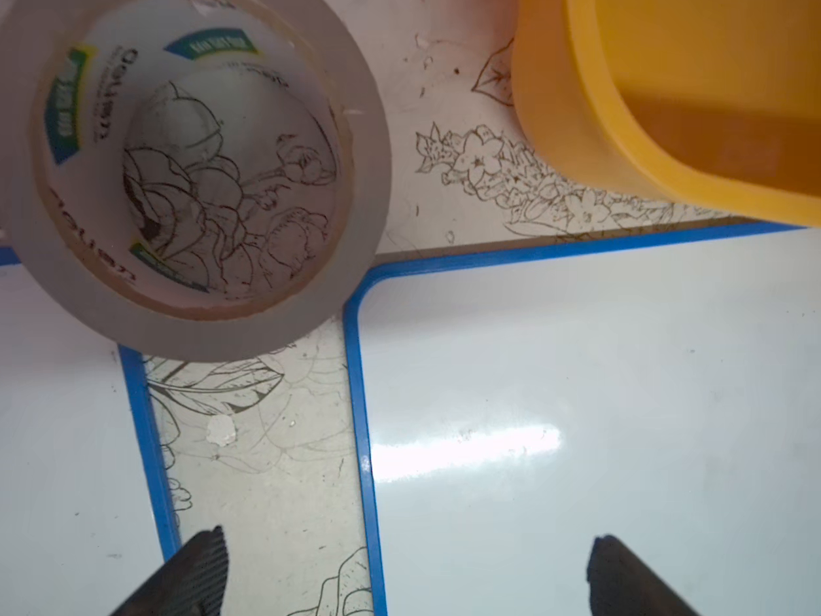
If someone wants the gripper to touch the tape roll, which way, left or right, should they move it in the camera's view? left
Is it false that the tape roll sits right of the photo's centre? yes
